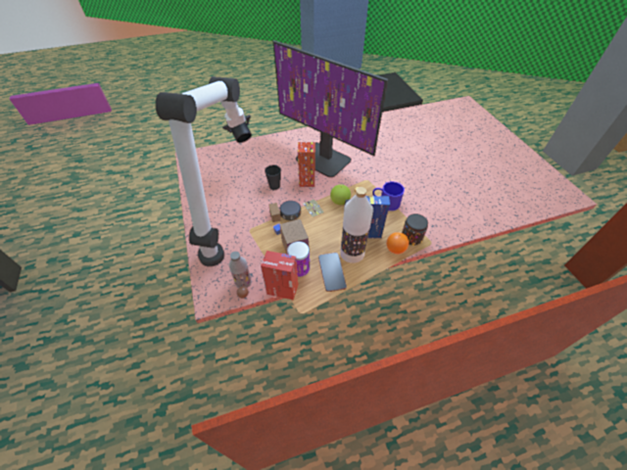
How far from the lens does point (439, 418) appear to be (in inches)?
64.52

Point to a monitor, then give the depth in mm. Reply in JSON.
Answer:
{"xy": [329, 103], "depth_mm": 1343}

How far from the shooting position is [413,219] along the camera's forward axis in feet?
4.01

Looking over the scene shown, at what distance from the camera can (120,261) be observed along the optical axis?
2214 mm

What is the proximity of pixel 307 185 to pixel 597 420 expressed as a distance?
176.3 cm

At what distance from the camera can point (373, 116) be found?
1.25 meters

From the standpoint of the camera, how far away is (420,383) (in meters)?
1.19

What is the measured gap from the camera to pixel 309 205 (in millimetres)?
1400

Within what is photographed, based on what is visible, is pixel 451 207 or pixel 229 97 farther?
pixel 451 207

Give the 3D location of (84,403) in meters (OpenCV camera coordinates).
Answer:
(-1.121, 0.828, 1.684)

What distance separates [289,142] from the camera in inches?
65.64

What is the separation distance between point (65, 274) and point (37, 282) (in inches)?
6.08

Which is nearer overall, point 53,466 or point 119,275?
point 53,466

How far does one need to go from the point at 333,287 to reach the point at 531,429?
128.9 cm

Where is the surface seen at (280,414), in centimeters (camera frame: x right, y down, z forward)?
(-8.5, 46.7, 89.3)

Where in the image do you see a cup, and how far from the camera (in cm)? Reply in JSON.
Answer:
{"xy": [273, 180], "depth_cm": 140.4}

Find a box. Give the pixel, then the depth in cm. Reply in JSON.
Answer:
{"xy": [307, 164], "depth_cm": 137.0}

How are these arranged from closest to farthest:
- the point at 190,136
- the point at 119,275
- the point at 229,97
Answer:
the point at 190,136 < the point at 229,97 < the point at 119,275

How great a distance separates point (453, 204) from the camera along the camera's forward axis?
1.40 meters

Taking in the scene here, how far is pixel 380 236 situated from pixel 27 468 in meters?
1.84
